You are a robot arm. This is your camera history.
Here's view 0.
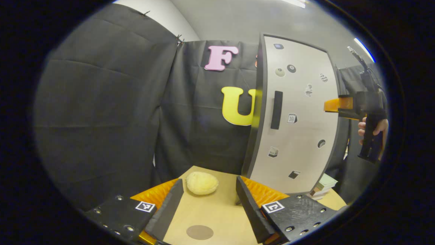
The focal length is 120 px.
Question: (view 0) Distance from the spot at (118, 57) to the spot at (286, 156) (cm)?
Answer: 130 centimetres or so.

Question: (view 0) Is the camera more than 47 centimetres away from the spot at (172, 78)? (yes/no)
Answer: yes

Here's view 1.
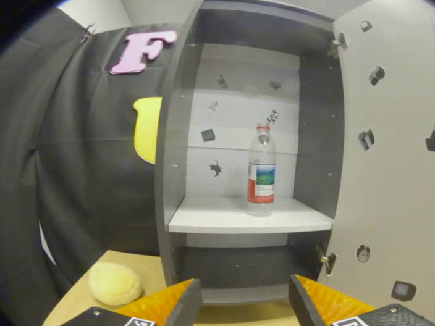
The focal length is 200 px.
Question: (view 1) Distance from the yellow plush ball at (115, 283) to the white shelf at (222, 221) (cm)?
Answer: Roughly 42 centimetres in a straight line.

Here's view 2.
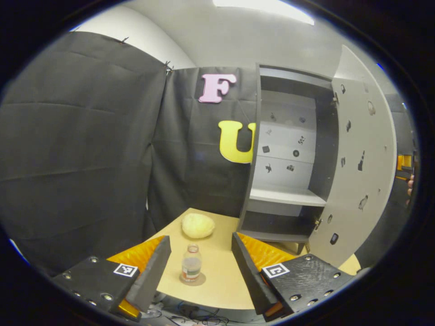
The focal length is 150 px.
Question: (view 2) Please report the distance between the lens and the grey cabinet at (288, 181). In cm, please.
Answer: 81 centimetres from the camera.

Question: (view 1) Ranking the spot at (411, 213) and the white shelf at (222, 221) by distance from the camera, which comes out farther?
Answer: That would be the white shelf at (222, 221).

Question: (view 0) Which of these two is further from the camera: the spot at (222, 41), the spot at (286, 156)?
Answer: The spot at (222, 41).

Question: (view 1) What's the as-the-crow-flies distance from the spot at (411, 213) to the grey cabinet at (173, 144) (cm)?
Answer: I'd say 45 centimetres.

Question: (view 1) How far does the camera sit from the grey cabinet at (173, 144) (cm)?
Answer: Looks like 40 centimetres.

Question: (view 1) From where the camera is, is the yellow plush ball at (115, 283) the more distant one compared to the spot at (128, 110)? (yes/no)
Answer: no

